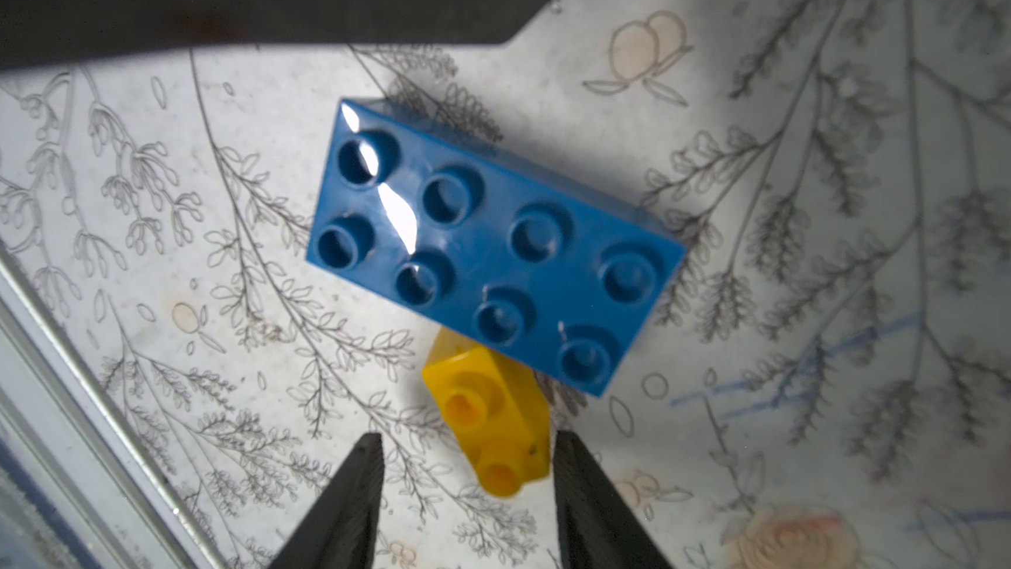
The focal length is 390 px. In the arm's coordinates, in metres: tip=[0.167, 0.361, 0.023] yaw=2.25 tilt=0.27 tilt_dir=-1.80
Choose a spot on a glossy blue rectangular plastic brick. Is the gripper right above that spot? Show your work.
Glossy blue rectangular plastic brick: at (532, 262)
Where the gripper would land: (469, 453)
Offset right in the image ≈ 0.013 m
Offset up in the image ≈ 0.051 m
Image right, in the arm's axes = (cos(yaw), sin(yaw)) = (cos(2.25), sin(2.25)) = (-0.628, 0.778)
Image up, in the arm's axes = (-sin(yaw), cos(yaw)) = (-0.778, -0.628)
Move = offset right × image right + offset up × image up = 0.013 × (-0.628, 0.778) + 0.051 × (-0.778, -0.628) = (-0.048, -0.022) m
New position = tip + move = (0.167, 0.361) + (-0.048, -0.022) = (0.119, 0.339) m
Length of the move = √((-0.048)² + (-0.022)²) = 0.053 m
Lined up (within 0.02 m)? 0.053 ≥ 0.02, so no
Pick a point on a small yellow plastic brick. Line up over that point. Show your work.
Small yellow plastic brick: at (486, 392)
Where the gripper would land: (469, 453)
Offset right in the image ≈ 0.005 m
Offset up in the image ≈ 0.024 m
Image right, in the arm's axes = (cos(yaw), sin(yaw)) = (cos(2.25), sin(2.25)) = (-0.628, 0.778)
Image up, in the arm's axes = (-sin(yaw), cos(yaw)) = (-0.778, -0.628)
Move = offset right × image right + offset up × image up = 0.005 × (-0.628, 0.778) + 0.024 × (-0.778, -0.628) = (-0.022, -0.011) m
New position = tip + move = (0.167, 0.361) + (-0.022, -0.011) = (0.145, 0.350) m
Length of the move = √((-0.022)² + (-0.011)²) = 0.025 m
Lined up to begin with (within 0.02 m)? 0.025 ≥ 0.02, so no
